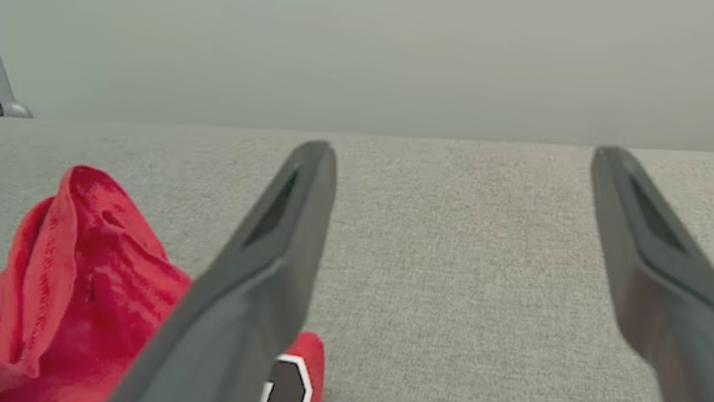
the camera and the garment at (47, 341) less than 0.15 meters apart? no
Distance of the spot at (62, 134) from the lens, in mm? 568
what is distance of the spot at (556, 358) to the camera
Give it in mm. 299
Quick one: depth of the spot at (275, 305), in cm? 8.6
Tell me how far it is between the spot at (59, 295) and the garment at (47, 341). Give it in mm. 19
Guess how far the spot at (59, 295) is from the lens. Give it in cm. 25.1
